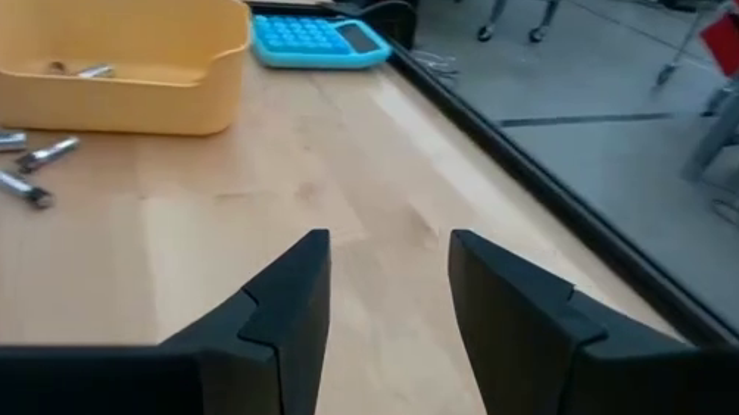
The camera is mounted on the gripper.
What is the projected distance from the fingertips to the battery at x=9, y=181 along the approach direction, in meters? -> Around 0.181 m.
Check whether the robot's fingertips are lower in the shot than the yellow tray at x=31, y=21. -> Yes.
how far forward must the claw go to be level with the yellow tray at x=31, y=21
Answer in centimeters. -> Around 32.8 cm.
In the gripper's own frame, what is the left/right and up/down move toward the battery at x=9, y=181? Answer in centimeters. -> 22.7 cm to the left and 6.1 cm down.
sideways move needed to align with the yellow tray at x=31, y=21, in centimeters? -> 28.4 cm to the left.
